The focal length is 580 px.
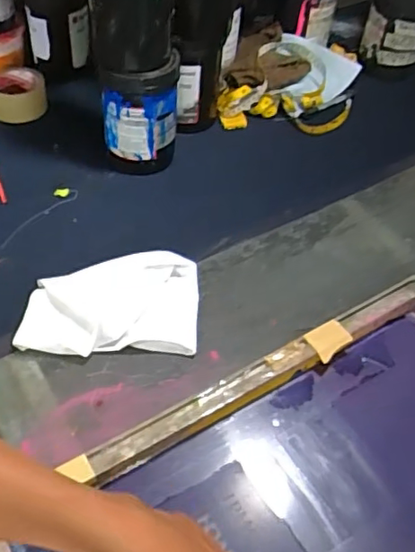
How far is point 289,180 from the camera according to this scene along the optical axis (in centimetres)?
84.9

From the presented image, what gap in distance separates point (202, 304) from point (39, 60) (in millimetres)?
560

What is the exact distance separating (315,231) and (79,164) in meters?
0.354

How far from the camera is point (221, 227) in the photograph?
2.540 ft

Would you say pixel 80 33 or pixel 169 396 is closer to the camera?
pixel 169 396

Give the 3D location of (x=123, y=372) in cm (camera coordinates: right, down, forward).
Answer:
(-9.1, 10.4, 63.0)

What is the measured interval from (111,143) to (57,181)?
96 millimetres

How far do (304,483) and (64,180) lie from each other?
0.513 meters

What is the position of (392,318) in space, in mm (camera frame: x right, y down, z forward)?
(207, 47, 681)

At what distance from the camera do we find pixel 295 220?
799 mm

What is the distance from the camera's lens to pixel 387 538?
534 millimetres

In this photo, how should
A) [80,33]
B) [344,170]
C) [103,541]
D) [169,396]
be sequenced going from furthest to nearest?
[80,33] > [344,170] > [169,396] > [103,541]

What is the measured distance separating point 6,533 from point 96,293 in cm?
36.8

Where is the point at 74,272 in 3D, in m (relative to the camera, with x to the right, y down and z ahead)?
(-0.163, -0.005, 0.702)

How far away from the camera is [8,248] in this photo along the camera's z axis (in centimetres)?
72.2

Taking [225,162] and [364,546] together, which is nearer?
[364,546]

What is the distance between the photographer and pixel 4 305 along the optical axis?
674 mm

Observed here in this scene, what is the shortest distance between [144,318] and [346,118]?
50.9cm

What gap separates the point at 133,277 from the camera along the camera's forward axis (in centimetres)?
70.1

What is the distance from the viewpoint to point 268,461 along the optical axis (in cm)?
57.2

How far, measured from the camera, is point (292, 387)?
625 millimetres

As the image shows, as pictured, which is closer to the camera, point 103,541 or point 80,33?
point 103,541

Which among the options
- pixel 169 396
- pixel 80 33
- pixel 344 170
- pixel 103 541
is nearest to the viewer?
pixel 103 541
